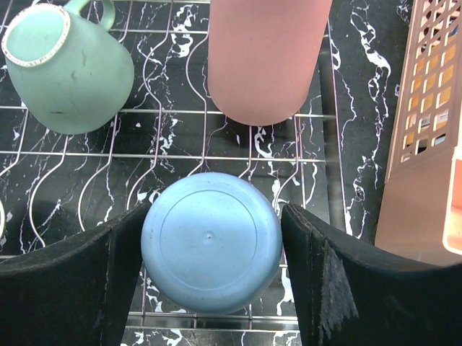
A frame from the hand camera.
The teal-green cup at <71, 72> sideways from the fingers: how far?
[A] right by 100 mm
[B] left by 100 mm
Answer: B
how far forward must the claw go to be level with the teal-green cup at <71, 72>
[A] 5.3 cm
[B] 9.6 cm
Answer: B
